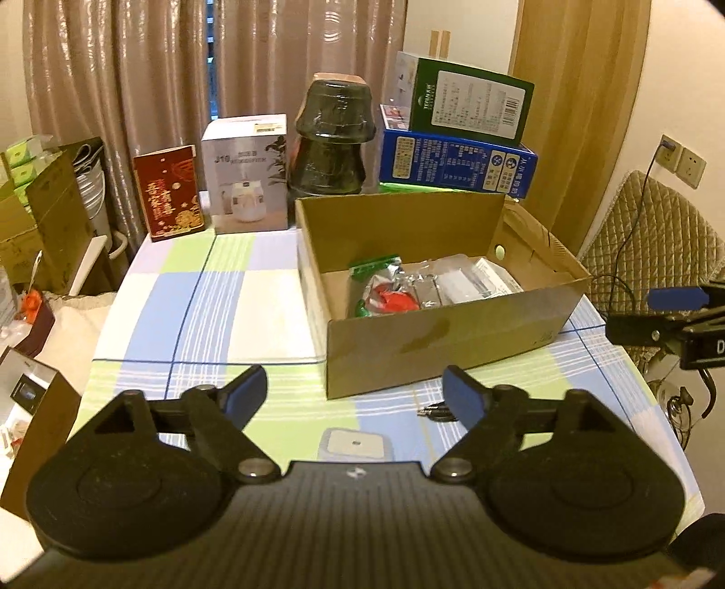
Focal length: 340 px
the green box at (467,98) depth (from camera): 425 millimeters
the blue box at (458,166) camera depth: 500 millimeters
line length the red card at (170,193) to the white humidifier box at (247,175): 130 millimeters
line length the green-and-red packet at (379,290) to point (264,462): 336 millimeters
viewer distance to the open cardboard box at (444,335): 315 millimeters
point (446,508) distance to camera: 49 millimeters
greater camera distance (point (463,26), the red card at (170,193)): point (463,26)
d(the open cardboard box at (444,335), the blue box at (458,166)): 318 millimeters
